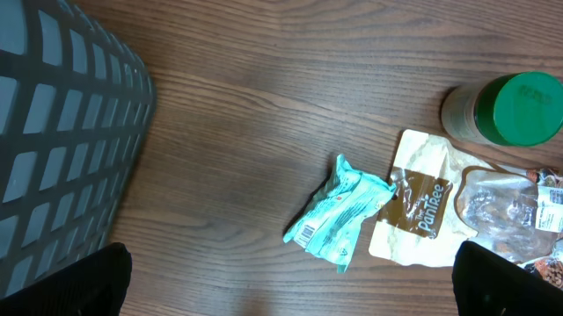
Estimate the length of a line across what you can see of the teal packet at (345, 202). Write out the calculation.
Real size: about 11.2 cm
Edges: (313, 255), (365, 173)
Apparent size = sqrt((365 - 313)^2 + (255 - 173)^2) = 97 px
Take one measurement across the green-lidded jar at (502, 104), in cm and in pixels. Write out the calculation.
Real size: about 6.1 cm
Edges: (502, 76), (502, 145)
Apparent size = 145 - 76 = 69 px
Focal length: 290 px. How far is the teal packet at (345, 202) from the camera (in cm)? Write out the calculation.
Distance from the camera = focal length * real size / apparent size = 290 * 11.2 / 97 = 33.5 cm
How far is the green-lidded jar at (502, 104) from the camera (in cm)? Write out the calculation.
Distance from the camera = focal length * real size / apparent size = 290 * 6.1 / 69 = 25.6 cm
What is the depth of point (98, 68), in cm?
18.0
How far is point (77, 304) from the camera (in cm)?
6.8
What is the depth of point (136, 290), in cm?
35.3
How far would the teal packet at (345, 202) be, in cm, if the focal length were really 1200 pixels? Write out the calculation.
Distance from the camera = focal length * real size / apparent size = 1200 * 11.2 / 97 = 138.6 cm
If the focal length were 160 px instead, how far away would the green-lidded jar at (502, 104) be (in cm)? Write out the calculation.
Distance from the camera = focal length * real size / apparent size = 160 * 6.1 / 69 = 14.1 cm
